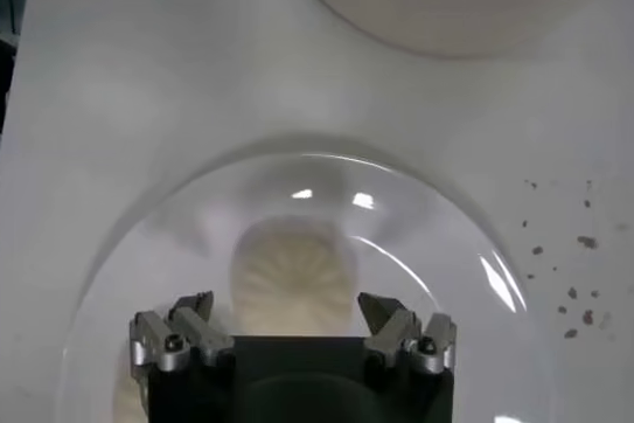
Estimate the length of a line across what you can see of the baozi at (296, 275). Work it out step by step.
Real span ≈ 8.9 cm
Opposite edges: (230, 275), (355, 275)
Span in the image = 355 - 230 = 125 px
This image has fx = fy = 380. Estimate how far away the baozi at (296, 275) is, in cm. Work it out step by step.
Depth = focal length * real span / span in the image = 380 * 8.9 / 125 = 27.1 cm
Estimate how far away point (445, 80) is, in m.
0.30
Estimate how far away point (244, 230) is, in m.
0.27
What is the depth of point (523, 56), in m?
0.31
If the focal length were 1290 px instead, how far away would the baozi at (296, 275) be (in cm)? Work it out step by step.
Depth = focal length * real span / span in the image = 1290 * 8.9 / 125 = 91.8 cm
